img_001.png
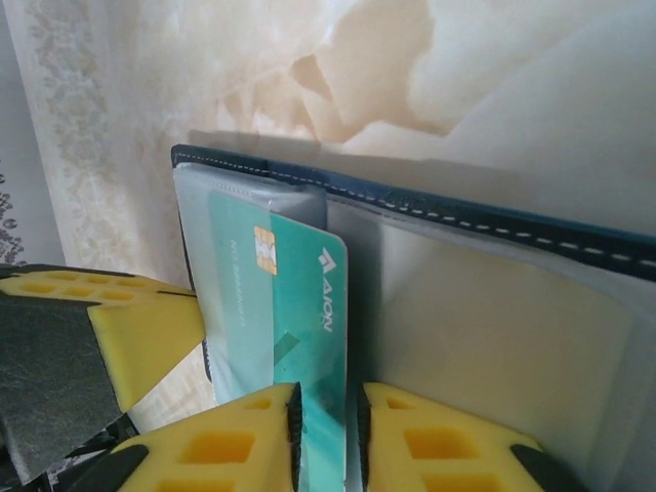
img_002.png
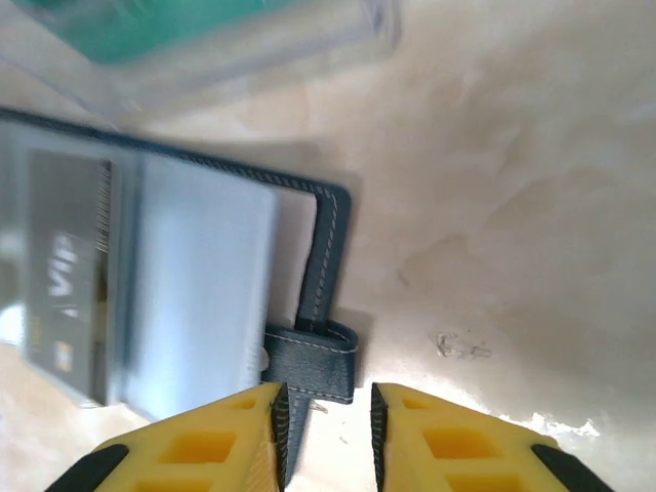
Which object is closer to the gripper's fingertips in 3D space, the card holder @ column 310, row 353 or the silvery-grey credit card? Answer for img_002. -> the card holder
